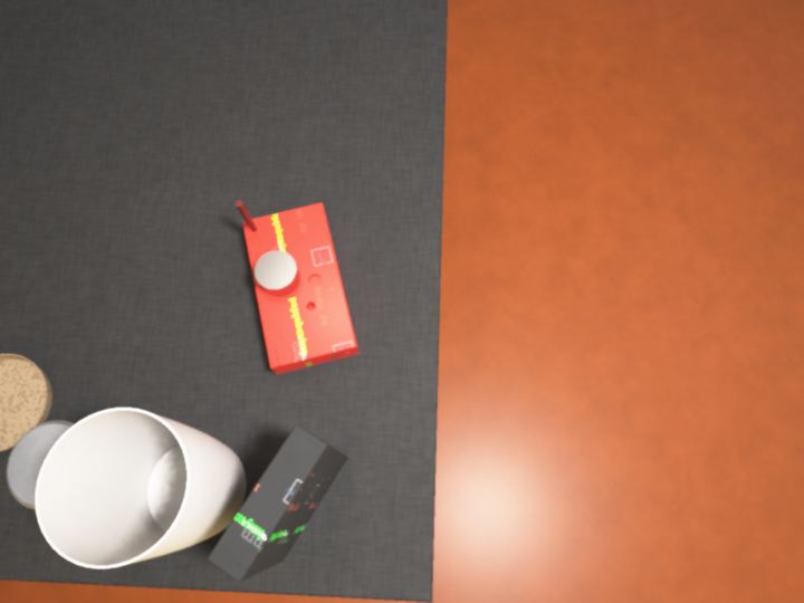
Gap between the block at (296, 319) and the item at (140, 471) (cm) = 8.6
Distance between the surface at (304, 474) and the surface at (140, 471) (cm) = 22.2
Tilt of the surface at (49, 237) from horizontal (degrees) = 0
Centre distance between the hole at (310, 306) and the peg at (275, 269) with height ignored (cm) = 4.7
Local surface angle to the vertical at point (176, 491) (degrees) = 90
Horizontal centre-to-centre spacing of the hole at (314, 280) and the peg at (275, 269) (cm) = 3.7
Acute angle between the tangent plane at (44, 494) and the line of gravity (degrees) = 0
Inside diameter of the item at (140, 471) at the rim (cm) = 10.8
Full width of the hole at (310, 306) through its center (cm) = 1.0
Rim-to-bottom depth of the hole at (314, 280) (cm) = 0.5
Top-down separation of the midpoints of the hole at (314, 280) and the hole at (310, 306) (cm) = 2.9
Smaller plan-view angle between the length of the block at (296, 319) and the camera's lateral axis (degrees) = 76
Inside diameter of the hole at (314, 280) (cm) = 1.4
